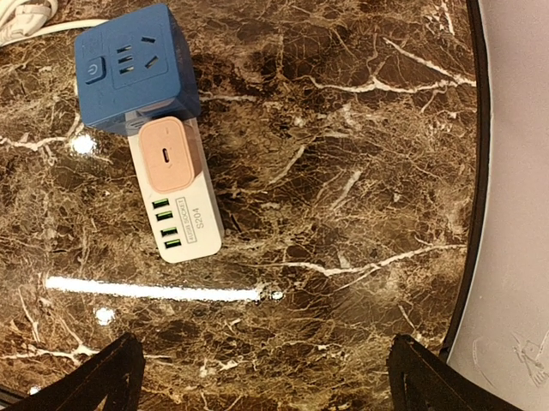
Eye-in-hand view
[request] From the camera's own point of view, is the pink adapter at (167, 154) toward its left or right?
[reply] Left
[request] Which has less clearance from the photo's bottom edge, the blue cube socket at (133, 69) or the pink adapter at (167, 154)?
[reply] The pink adapter
